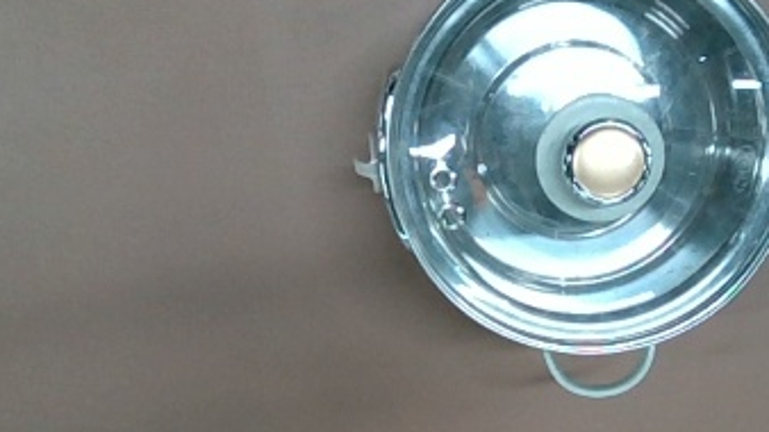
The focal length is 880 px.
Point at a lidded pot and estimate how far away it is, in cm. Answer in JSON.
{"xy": [592, 167], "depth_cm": 46.0}
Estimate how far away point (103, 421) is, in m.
0.679
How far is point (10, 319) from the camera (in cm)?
65.9
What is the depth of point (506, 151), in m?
0.568
